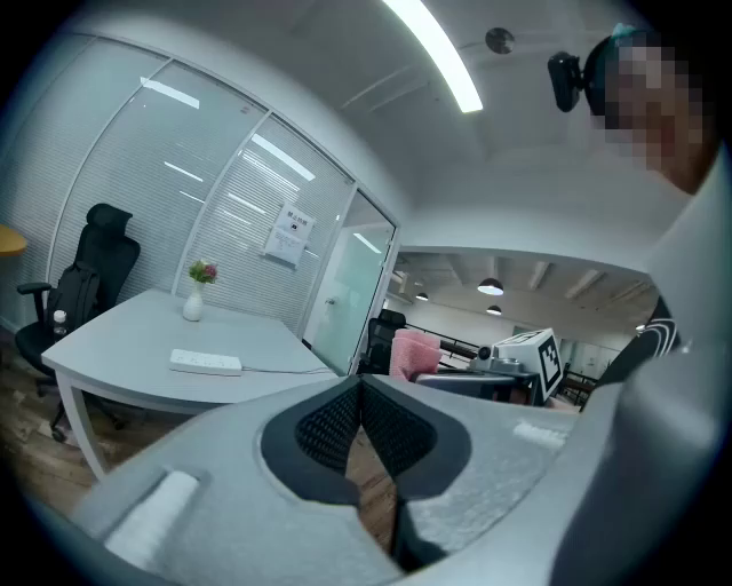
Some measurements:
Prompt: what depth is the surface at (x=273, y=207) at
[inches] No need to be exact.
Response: 50 inches.

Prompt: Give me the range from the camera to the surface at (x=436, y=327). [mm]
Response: 5495 millimeters.

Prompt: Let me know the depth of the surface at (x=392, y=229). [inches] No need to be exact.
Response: 100 inches.

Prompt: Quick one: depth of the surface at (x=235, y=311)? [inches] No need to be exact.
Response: 44 inches.

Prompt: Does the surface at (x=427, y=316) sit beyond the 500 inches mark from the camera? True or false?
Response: False.

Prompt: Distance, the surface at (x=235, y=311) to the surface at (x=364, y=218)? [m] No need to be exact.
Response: 1.78 meters.

